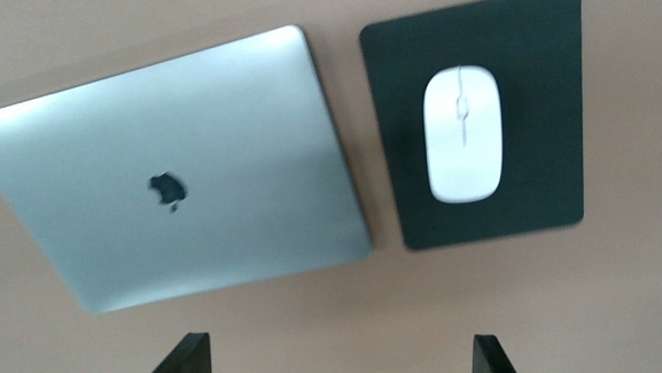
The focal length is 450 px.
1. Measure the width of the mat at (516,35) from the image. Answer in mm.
The mat at (516,35): about 162 mm.
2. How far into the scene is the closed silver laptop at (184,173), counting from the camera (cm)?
Maybe 37.2 cm.
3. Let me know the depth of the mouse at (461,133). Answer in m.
Maybe 0.349 m.
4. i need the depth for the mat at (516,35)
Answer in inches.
It's roughly 13.0 in from the lens.
